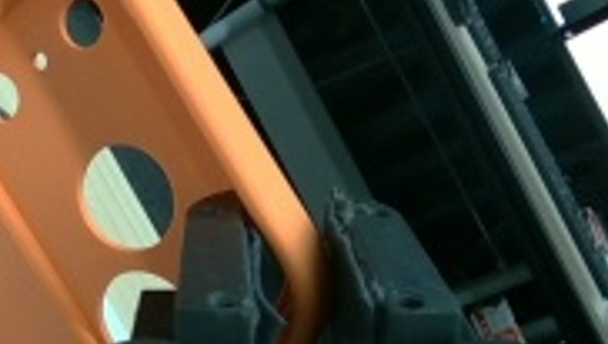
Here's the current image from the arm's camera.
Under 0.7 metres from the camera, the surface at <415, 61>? no
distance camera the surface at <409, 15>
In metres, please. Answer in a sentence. The range from the camera to the surface at <409, 15> is 0.957 metres.
